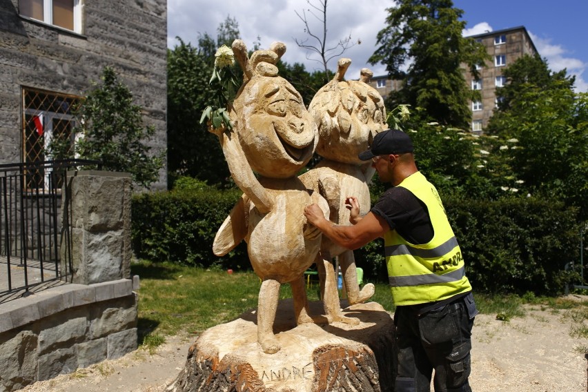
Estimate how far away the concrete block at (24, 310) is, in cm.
357.0
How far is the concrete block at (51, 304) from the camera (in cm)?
379.7
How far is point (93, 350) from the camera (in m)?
4.234
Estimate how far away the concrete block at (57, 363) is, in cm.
393.4
